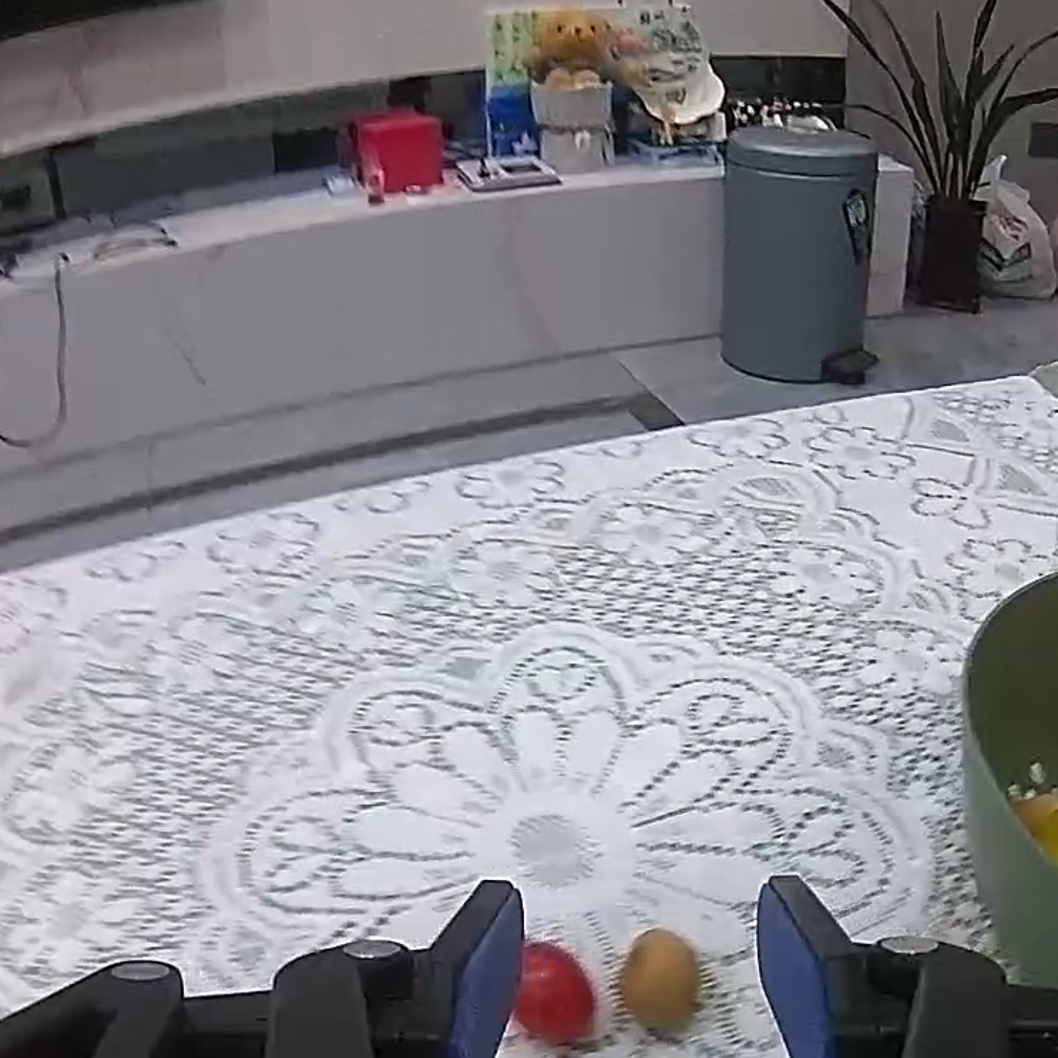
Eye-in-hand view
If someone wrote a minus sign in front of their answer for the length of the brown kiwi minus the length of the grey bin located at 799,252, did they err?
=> No
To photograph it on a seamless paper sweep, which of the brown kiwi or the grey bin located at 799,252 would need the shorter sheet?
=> The brown kiwi
